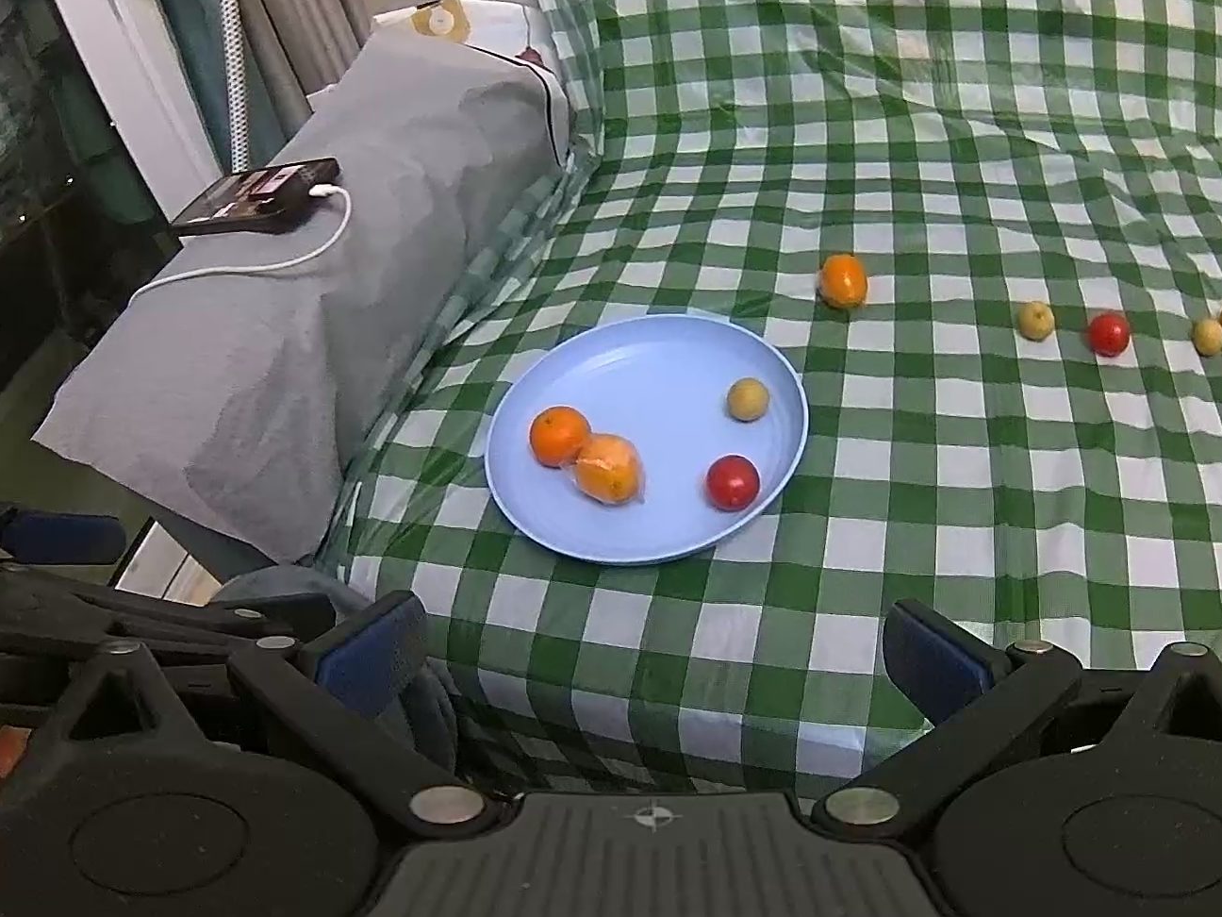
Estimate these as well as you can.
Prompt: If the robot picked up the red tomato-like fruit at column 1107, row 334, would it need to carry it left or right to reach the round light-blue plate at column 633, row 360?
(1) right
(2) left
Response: (2) left

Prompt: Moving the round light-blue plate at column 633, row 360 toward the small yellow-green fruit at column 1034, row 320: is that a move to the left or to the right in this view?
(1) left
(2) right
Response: (2) right

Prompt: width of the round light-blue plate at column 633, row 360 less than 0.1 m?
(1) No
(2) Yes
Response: (1) No

